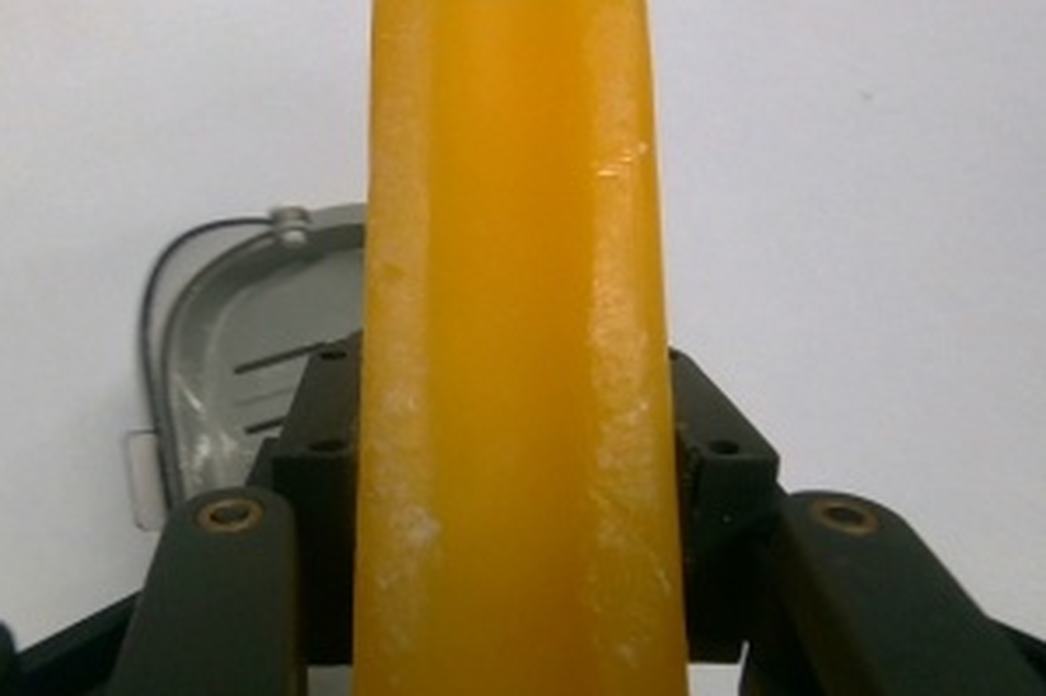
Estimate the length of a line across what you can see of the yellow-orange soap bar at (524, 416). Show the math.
Physical size ≈ 3.2 cm
Endpoints: (362, 416), (669, 416)
Size in the image = 669 - 362 = 307 px
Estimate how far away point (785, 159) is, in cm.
27.1
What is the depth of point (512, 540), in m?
0.074
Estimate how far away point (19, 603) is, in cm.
19.6
